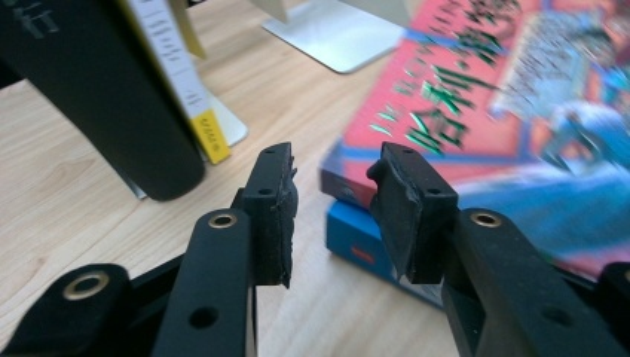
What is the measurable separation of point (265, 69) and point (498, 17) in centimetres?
17.6

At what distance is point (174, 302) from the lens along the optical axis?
2.05 inches

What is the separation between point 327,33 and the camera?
29.7 centimetres

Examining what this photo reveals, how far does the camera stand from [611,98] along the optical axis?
0.135 metres

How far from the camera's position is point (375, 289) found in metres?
0.148

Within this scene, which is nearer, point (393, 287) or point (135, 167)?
point (393, 287)

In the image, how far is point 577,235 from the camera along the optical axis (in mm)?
102

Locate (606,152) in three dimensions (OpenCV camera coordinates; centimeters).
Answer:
(10.9, -1.0, 12.0)

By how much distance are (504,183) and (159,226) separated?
176mm

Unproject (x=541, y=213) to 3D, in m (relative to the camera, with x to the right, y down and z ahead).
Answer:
(0.077, 0.012, 0.109)

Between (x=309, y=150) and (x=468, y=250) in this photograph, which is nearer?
(x=468, y=250)

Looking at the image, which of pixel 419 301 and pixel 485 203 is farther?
pixel 419 301

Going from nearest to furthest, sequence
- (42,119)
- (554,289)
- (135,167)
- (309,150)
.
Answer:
(554,289) → (135,167) → (309,150) → (42,119)

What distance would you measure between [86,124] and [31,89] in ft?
0.802

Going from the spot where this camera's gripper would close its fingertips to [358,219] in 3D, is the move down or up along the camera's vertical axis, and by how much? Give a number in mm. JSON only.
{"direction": "down", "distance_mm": 22}

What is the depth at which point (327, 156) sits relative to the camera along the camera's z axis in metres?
0.135

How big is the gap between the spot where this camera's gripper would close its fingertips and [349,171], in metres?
0.023

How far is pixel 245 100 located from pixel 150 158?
0.100 meters

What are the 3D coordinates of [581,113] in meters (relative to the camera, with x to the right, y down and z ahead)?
(0.111, -0.027, 0.133)

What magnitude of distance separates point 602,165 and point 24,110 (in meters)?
0.406

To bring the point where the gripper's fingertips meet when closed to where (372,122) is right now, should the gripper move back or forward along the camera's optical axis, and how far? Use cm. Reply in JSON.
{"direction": "forward", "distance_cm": 3.6}

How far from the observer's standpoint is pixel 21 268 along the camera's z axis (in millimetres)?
181

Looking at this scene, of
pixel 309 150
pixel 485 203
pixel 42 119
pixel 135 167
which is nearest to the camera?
pixel 485 203

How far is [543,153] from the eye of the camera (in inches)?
4.87

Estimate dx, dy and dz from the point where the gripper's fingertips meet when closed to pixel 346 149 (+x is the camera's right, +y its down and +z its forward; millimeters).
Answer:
(9, -8, 28)

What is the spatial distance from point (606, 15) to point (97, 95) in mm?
250

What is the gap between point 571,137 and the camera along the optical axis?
0.415 ft
